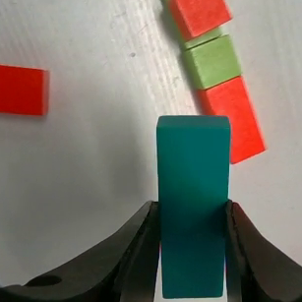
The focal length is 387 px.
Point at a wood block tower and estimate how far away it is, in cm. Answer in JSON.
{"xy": [200, 6], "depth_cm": 20.6}
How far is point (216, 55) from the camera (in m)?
0.226
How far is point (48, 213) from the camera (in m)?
0.244
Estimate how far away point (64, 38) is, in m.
0.226
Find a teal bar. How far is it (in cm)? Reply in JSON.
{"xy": [193, 162], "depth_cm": 13.5}
